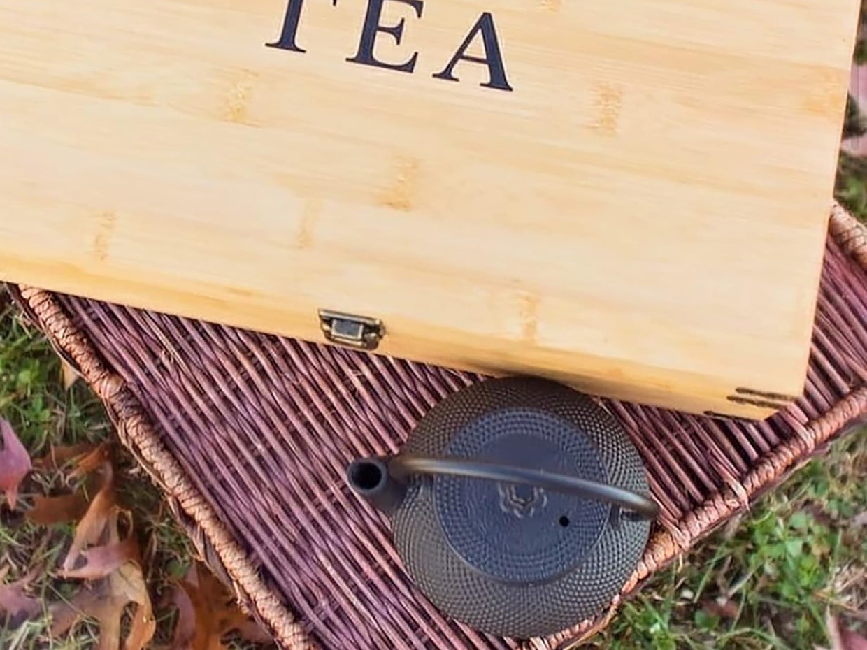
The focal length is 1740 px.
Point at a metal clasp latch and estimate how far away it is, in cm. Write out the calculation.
Position in the image: (351, 329)
Endpoints: (319, 322), (382, 336)
Apparent size = √((382 - 319)² + (336 - 322)²) = 65 px
Actual size ≈ 2.8 cm
Distance from the camera = focal length × actual size / apparent size = 1740 × 2.8 / 65 = 75.0 cm
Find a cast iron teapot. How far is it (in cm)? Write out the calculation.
Position in the image: (514, 504)
Endpoints: (347, 468), (648, 535)
Apparent size = √((648 - 347)² + (535 - 468)²) = 308 px
Actual size ≈ 13.0 cm
Distance from the camera = focal length × actual size / apparent size = 1740 × 13.0 / 308 = 73.4 cm
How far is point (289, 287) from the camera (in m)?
0.758
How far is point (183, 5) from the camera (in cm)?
77.5
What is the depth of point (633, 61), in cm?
76.6
